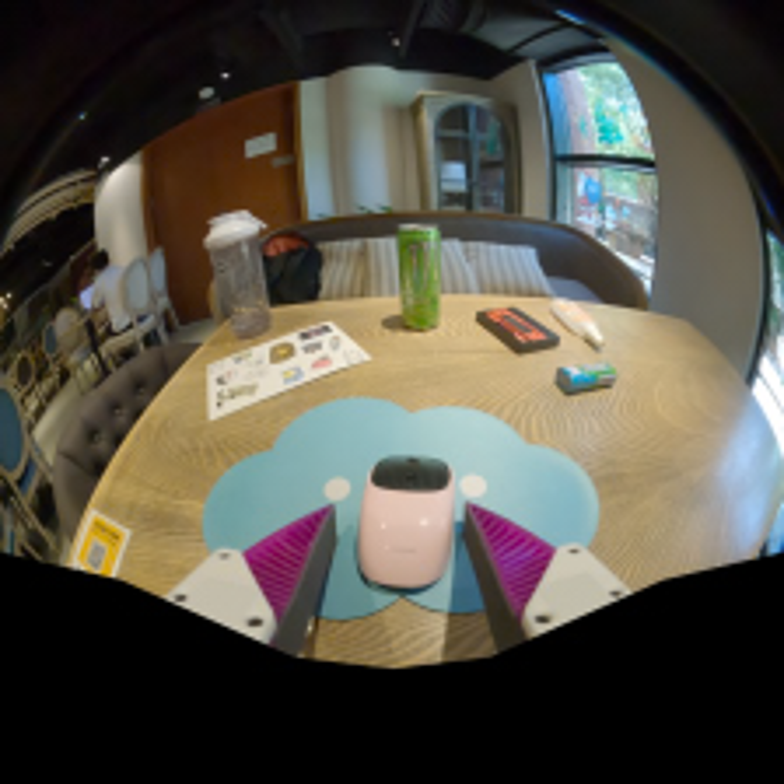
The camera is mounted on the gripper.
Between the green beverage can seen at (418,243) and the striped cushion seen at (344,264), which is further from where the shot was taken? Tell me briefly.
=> Probably the striped cushion.
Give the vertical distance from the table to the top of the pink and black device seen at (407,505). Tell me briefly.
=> It reaches 4.3 cm.
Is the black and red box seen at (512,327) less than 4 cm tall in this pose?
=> Yep.
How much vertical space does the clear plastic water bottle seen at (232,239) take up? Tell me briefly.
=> It stands 19.6 cm high.
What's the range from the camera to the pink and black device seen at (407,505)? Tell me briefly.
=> Estimated at 16.9 cm.
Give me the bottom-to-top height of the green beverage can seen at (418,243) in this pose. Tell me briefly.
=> I'd say 14.5 cm.
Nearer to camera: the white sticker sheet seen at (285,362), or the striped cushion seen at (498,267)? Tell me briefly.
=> The white sticker sheet is nearer the lens.
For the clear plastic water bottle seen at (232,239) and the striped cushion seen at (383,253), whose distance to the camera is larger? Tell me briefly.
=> That would be the striped cushion.
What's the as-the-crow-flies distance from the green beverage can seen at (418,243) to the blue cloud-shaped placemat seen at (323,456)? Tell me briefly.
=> It comes to 28.9 cm.
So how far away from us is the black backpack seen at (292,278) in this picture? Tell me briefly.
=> About 117.6 cm from the camera.
